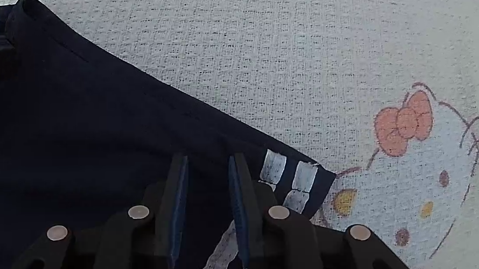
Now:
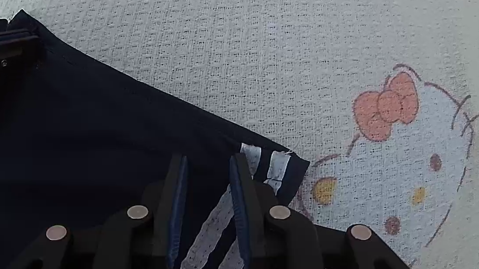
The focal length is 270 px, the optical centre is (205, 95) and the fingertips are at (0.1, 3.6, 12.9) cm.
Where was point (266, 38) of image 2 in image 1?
[295, 46]
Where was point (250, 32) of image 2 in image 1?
[280, 39]
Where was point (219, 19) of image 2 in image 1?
[249, 23]
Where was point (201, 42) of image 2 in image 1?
[230, 45]
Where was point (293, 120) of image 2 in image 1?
[319, 131]
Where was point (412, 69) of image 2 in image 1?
[429, 88]
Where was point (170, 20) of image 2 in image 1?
[198, 19]
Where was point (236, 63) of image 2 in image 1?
[265, 69]
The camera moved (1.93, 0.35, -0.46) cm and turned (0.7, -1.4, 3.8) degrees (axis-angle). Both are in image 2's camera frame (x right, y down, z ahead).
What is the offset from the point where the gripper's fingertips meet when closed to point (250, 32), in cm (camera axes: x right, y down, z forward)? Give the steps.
Same point in image 1: (280, 39)
Lens distortion: small
Corrected for the turn = (280, 39) rotated by (-0.7, 1.4, -3.8) degrees = (283, 37)
Parallax in x = 283 - 250 = 33 px
Pixels from centre = 283 - 205 = 78 px
Depth = (focal length * move right - pixels from centre * move ahead) / parallax = (270 * 1.93 - 78 * (-0.46)) / 33 = (521.1 - (-35.88)) / 33 = 556.98 / 33 = 16.9 cm
Right of the camera ~ 2.9 cm
Down from the camera ~ -4.1 cm
From the fingertips = (right, down, depth) - fingertips = (2.9, -4.1, 16.9) - (0.1, 3.6, 12.9) = (2.8, -7.7, 4.0) cm
Would the fingertips close on that exact spot? no
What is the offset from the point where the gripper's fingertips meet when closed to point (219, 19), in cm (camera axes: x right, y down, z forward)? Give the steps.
Same point in image 1: (249, 23)
Lens distortion: small
Corrected for the turn = (249, 23) rotated by (-0.7, 1.4, -3.8) degrees = (251, 23)
Parallax in x = 251 - 219 = 32 px
Pixels from centre = 251 - 205 = 46 px
Depth = (focal length * move right - pixels from centre * move ahead) / parallax = (270 * 1.93 - 46 * (-0.46)) / 32 = (521.1 - (-21.16)) / 32 = 542.26 / 32 = 16.9 cm
Right of the camera = (x - centre x) * depth / focal length = (219 - 205) * 16.9 / 270 = 0.9 cm
Down from the camera = (y - centre y) * depth / focal length = (19 - 95) * 16.9 / 270 = -4.8 cm
From the fingertips = (right, down, depth) - fingertips = (0.9, -4.8, 16.9) - (0.1, 3.6, 12.9) = (0.8, -8.4, 4.0) cm
Would the fingertips close on that exact spot? no
